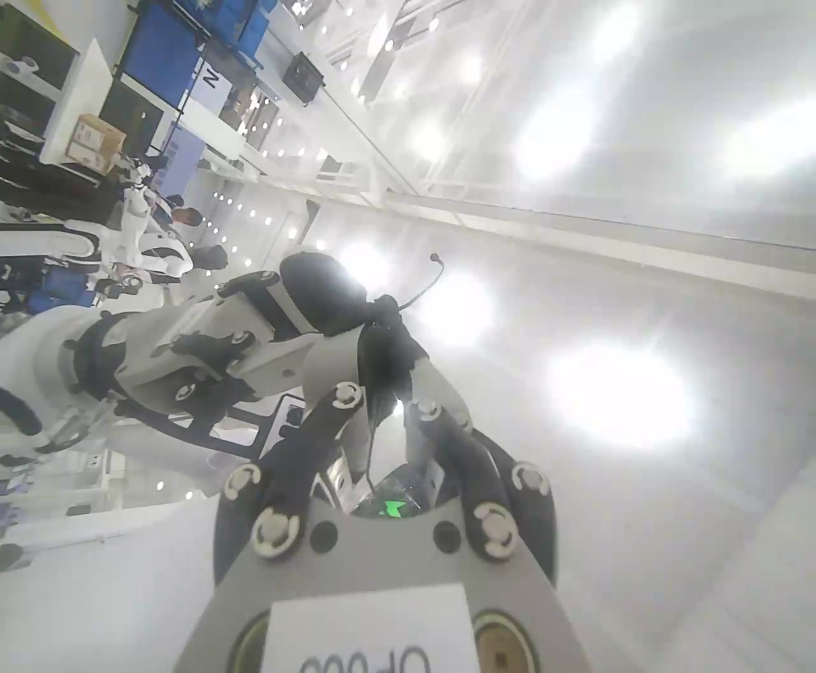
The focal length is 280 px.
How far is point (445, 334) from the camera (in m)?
2.889
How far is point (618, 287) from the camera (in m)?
2.057
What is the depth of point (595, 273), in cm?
218.0
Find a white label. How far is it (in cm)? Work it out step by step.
Pixel: (403, 629)
Edge pixels: (268, 628), (472, 628)
Span in pixels = 472 - 268 = 204 px
Actual span ≈ 3.9 cm
Depth = focal length · actual span / span in pixels = 280 · 3.9 / 204 = 5.4 cm
